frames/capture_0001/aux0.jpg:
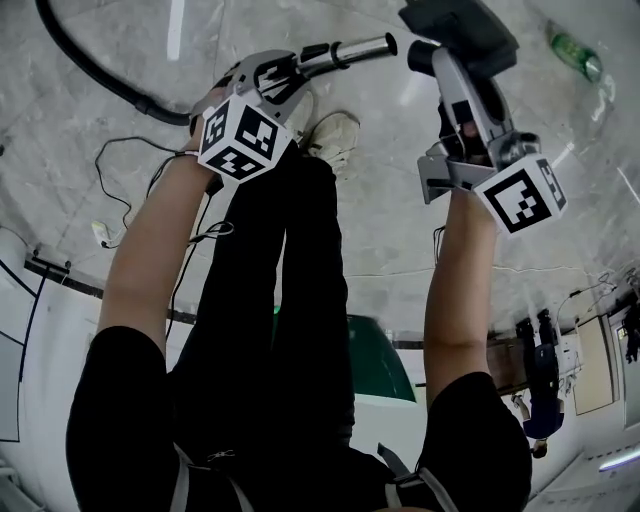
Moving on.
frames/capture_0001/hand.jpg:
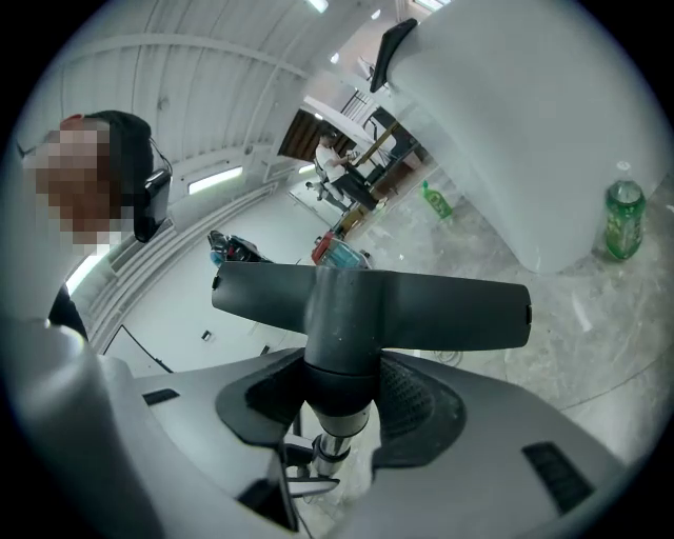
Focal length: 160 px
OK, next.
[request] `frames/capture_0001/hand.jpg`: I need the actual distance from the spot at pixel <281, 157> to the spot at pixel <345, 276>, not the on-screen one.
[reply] 4.697 m.
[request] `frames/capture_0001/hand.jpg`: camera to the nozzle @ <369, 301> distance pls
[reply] 0.084 m.
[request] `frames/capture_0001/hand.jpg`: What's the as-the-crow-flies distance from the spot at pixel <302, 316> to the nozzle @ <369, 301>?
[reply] 0.041 m.
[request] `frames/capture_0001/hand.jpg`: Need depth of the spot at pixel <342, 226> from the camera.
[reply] 3.826 m.
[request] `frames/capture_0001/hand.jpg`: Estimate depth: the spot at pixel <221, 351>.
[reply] 2.276 m.
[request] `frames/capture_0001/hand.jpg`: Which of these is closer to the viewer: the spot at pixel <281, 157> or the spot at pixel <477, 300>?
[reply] The spot at pixel <477, 300>.
